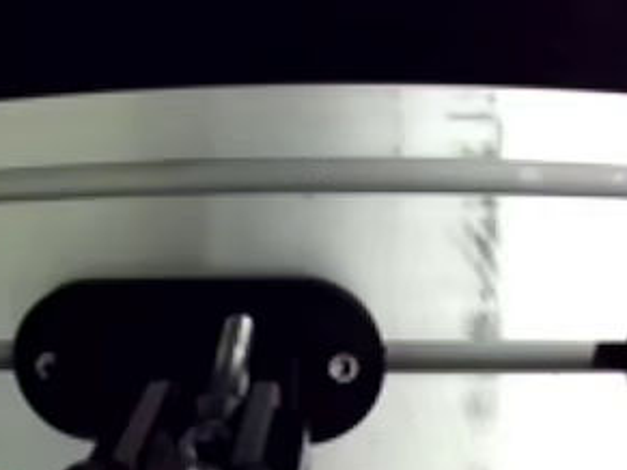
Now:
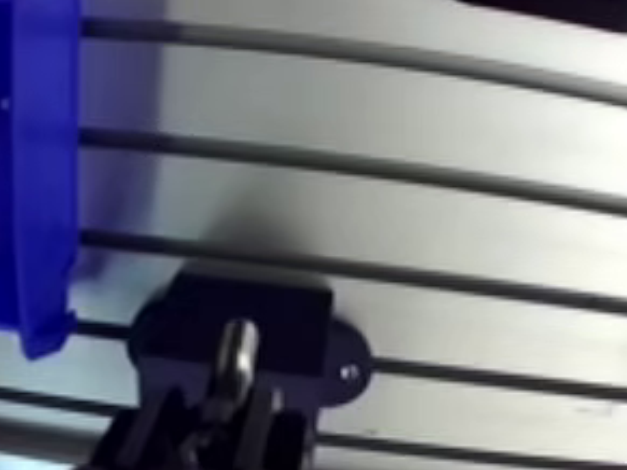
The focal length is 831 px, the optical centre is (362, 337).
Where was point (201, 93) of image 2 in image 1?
out of view
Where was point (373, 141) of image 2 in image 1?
out of view
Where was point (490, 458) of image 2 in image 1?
out of view
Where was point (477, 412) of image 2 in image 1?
out of view
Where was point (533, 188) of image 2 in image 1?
out of view
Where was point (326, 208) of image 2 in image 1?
out of view
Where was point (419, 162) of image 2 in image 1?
out of view
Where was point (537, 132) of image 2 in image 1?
out of view
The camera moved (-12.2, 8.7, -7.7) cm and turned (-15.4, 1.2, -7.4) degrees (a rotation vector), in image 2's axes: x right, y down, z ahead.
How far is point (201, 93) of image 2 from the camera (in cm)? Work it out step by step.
Match in image 1: out of view, so can't triangulate
Estimated depth ≈ 33.2 cm
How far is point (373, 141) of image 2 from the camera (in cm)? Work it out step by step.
Match in image 1: out of view, so can't triangulate
Estimated depth ≈ 34.1 cm
